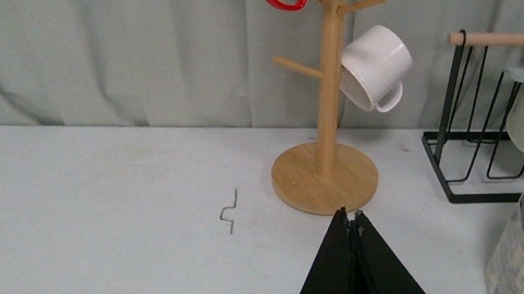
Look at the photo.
[request] Were the photo printed and hung upside down on a wall, which of the cup or the wooden mug tree would be seen nearer the ceiling?
[reply] the wooden mug tree
[request] Should a rope on the cup be pulled rightwards to centre it in the frame?
[reply] no
[request] If only the left half of the picture were blacked out, would the cup be mostly blacked out too?
[reply] no
